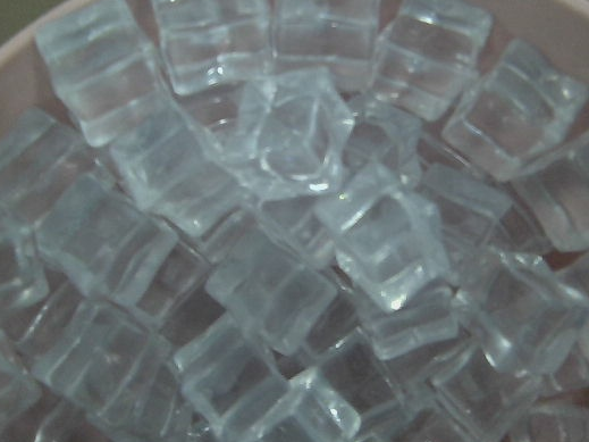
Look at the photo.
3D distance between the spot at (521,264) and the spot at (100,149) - 11 centimeters
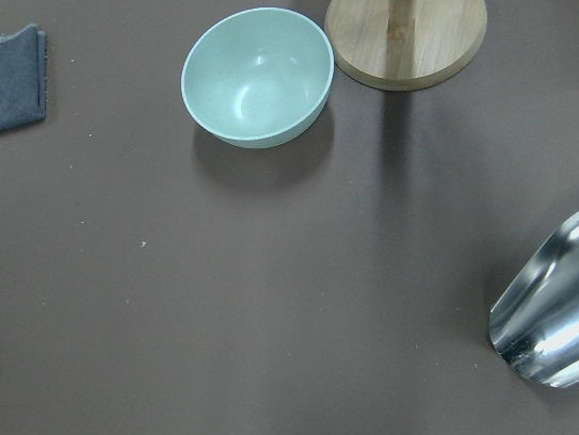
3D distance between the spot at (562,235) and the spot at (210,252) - 28 centimeters
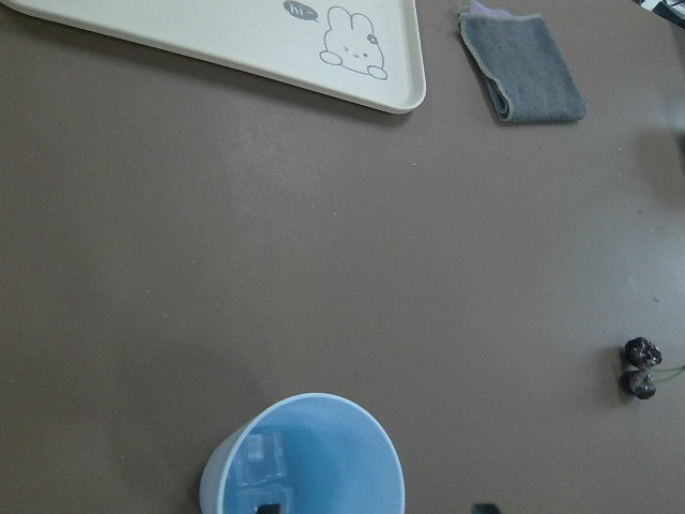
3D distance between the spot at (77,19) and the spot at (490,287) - 33 centimeters
